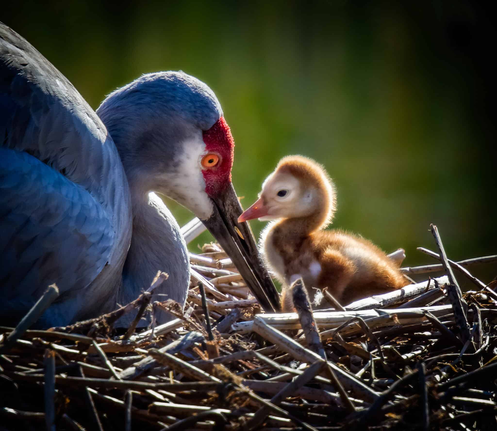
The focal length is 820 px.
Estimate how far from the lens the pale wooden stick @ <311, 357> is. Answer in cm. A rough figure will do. Maybe 70 centimeters.
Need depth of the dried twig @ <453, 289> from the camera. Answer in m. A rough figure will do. It's roughly 0.81 meters from the lens.
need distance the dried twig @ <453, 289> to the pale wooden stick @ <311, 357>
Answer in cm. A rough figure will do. It's about 19 centimeters.
